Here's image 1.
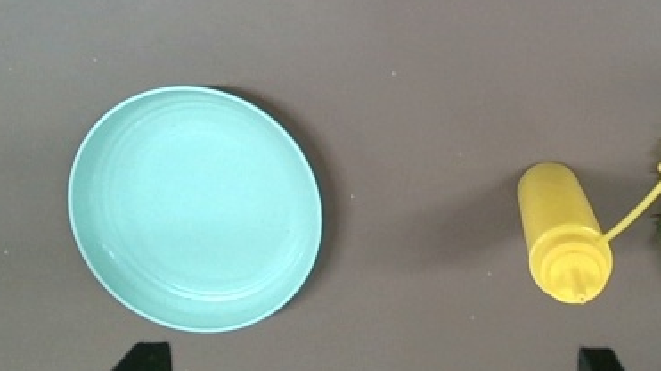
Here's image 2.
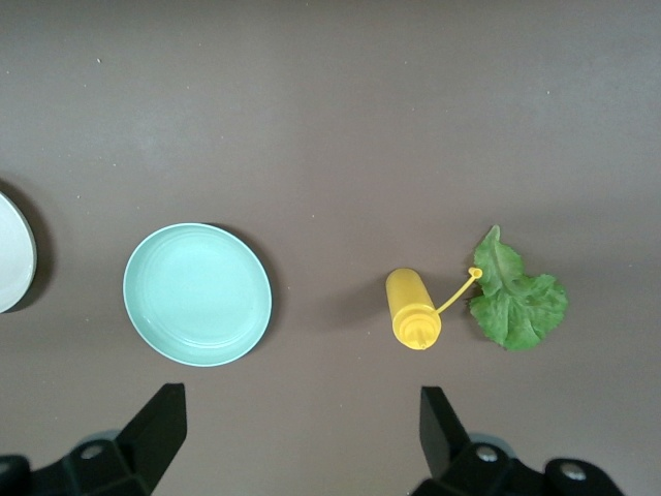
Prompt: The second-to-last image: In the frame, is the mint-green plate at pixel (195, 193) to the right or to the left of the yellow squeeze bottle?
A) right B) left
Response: B

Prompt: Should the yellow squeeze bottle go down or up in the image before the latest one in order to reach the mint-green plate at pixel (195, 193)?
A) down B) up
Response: B

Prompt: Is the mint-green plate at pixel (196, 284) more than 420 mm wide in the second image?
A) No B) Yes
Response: A

